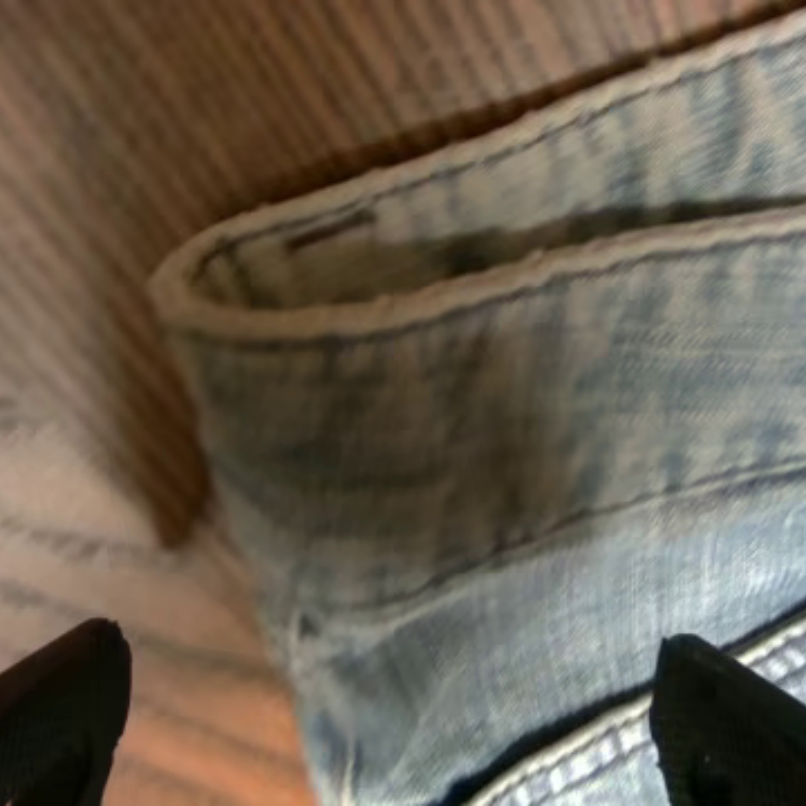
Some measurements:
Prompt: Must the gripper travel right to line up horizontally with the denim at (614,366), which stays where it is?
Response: Yes.

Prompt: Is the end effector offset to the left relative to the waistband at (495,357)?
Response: Yes.

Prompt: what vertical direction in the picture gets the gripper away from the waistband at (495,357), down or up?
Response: Down.

